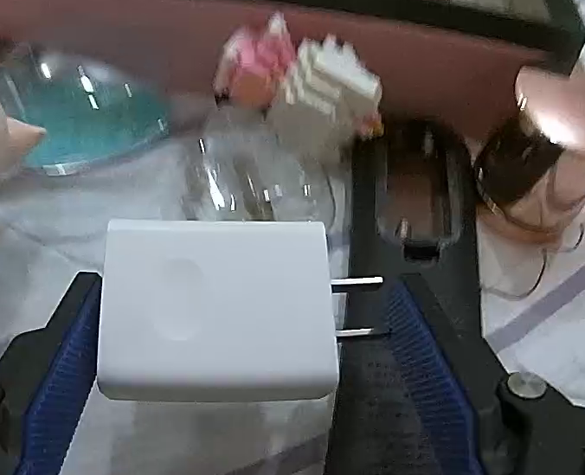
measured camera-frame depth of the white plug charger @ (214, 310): 0.108 metres.
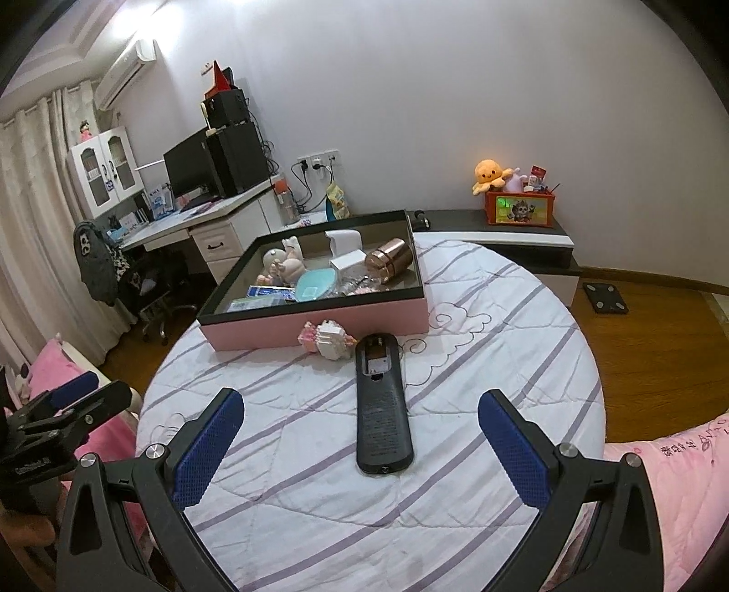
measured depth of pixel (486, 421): 0.098 metres.
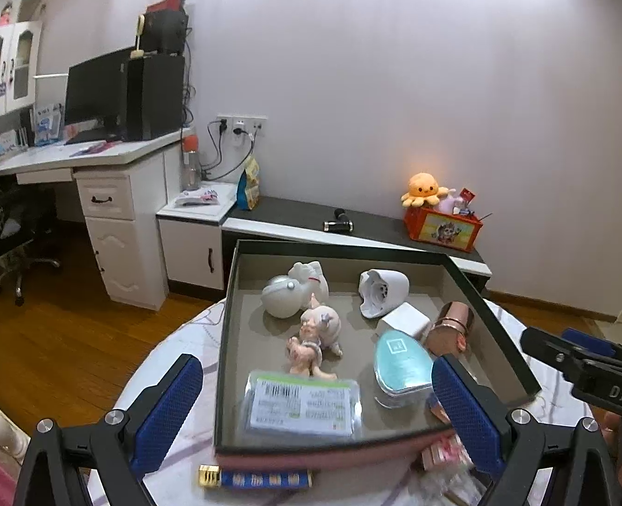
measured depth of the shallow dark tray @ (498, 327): 0.251 metres.
